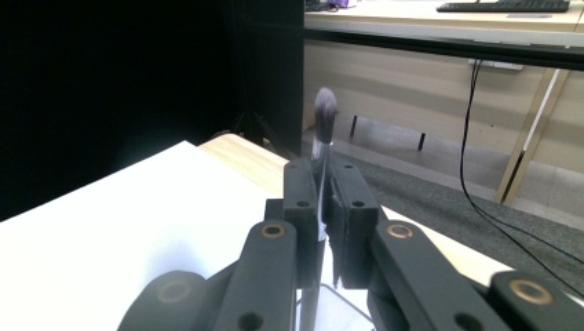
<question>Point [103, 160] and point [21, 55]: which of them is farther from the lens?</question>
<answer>point [103, 160]</answer>
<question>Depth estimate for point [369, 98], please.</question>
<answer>approx. 59.0 inches</answer>
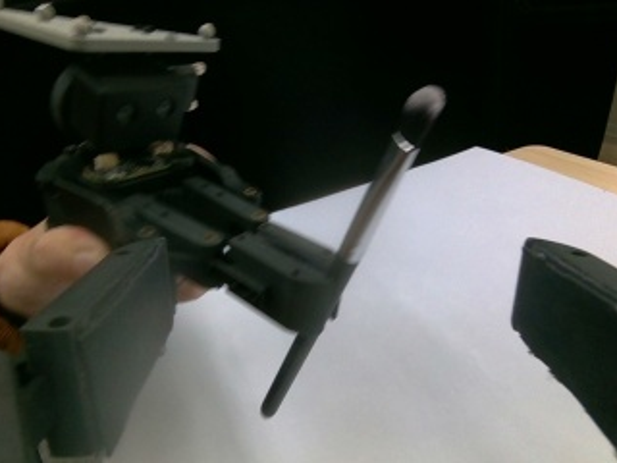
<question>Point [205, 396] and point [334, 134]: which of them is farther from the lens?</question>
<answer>point [334, 134]</answer>
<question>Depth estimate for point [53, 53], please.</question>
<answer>approx. 33.4 inches</answer>
